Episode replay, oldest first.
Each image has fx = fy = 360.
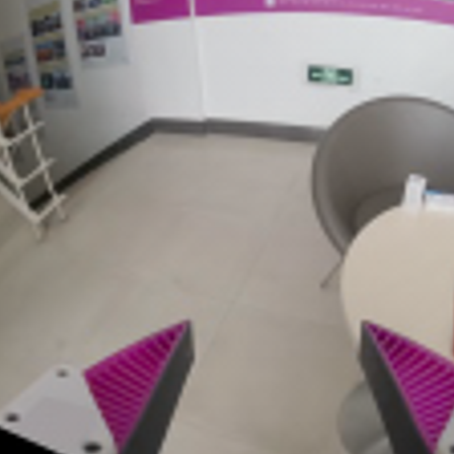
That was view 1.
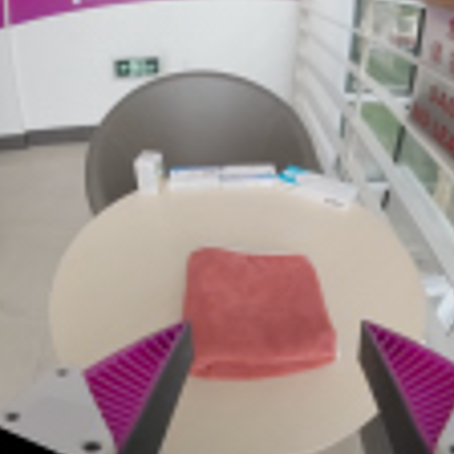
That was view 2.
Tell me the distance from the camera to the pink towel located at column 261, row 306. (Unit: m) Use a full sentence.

From the viewpoint of this photo, the pink towel located at column 261, row 306 is 0.44 meters away.

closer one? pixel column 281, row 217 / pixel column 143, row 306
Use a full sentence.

Of pixel column 281, row 217 and pixel column 143, row 306, nearest the camera position is pixel column 143, row 306.

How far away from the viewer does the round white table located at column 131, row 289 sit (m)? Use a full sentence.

The camera is separated from the round white table located at column 131, row 289 by 0.52 meters.

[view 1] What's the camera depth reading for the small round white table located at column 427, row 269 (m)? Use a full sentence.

From the lens, the small round white table located at column 427, row 269 is about 0.62 meters away.

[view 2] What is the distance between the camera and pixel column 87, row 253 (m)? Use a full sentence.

Seen from the camera, pixel column 87, row 253 lies at a depth of 0.59 meters.

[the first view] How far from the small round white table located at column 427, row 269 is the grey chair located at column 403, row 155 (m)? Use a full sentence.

Taking depth into account, the grey chair located at column 403, row 155 and the small round white table located at column 427, row 269 are 0.83 meters apart.

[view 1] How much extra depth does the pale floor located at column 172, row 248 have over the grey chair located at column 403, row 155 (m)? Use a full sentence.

The pale floor located at column 172, row 248 sits deeper in the scene than the grey chair located at column 403, row 155, by 0.73 meters.

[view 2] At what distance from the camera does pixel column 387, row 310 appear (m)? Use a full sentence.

From where the picture was taken, pixel column 387, row 310 is about 0.47 meters away.

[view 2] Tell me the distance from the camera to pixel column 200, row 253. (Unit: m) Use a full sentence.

Pixel column 200, row 253 has a depth from the camera of 0.51 meters.

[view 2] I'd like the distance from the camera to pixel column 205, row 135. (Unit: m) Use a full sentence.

The image puts pixel column 205, row 135 at a depth of 1.29 meters.

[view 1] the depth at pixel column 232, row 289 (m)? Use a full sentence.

Pixel column 232, row 289 sits 1.74 meters from the camera.

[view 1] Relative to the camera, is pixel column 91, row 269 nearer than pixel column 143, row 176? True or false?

true

